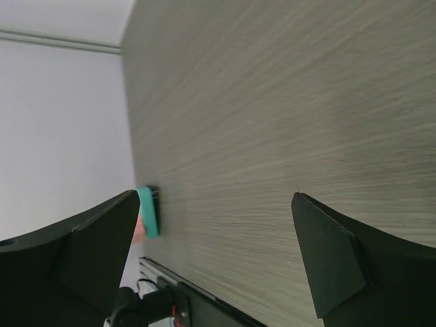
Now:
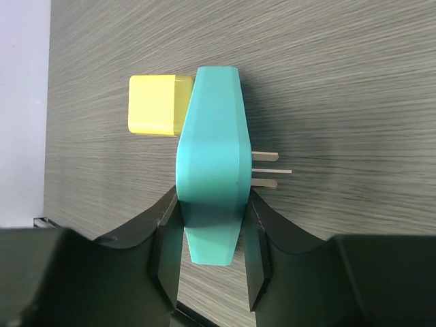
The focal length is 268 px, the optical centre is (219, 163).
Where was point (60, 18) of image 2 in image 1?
[135, 118]
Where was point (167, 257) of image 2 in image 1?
on the gripper
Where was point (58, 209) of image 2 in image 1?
[154, 247]
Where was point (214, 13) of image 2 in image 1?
[209, 125]
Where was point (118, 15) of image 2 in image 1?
[165, 120]
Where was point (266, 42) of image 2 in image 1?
[232, 144]
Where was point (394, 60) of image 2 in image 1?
[278, 157]
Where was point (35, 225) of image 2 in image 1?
[141, 260]
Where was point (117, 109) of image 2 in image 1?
[174, 179]
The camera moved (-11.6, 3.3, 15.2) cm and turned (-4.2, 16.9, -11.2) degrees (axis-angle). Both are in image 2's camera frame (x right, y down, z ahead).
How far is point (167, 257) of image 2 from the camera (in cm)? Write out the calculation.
In image 1: it moves with the camera, so can't triangulate
Estimated depth ≈ 9.7 cm
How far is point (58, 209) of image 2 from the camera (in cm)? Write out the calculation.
In image 1: (154, 247)
Lens distortion: small
With the camera's turn undone = (154, 247) rotated by (4.2, -16.9, 11.2) degrees = (48, 212)
Disparity in x = 48 - 58 = -10 px
Pixels from centre = 48 - 219 = -171 px
Depth = (focal length · move right - pixels from centre · move ahead) / disparity = (268 · (-11.6) - (-171) · 15.2) / (-10) = (-3108.8 - (-2599.2)) / (-10) = -509.6 / (-10) = 51.0 cm
